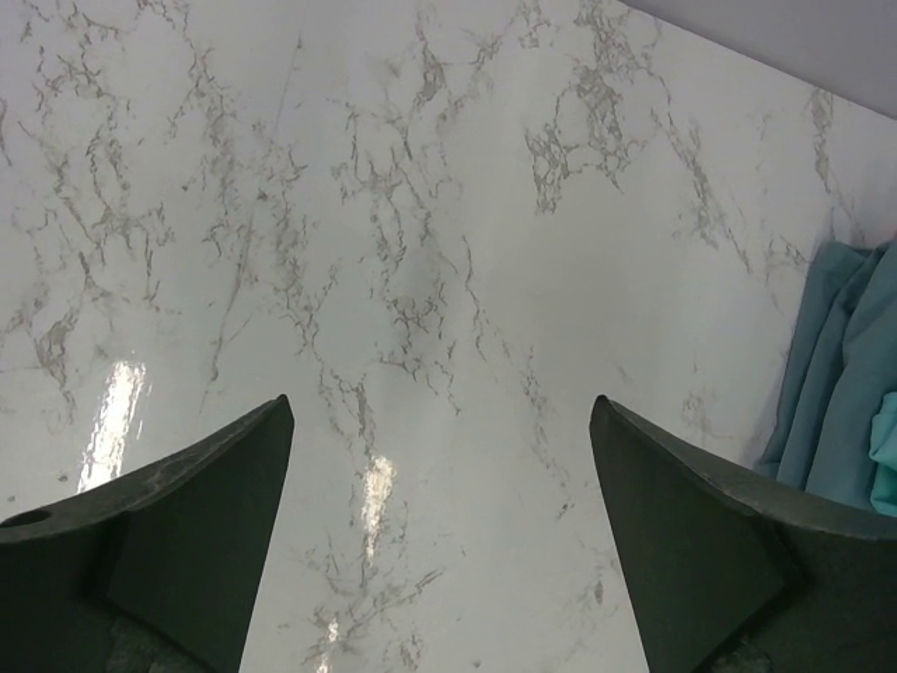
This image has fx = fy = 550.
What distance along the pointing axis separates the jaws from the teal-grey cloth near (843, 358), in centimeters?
Around 11.9 cm to go.
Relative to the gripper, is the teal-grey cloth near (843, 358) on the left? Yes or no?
No.
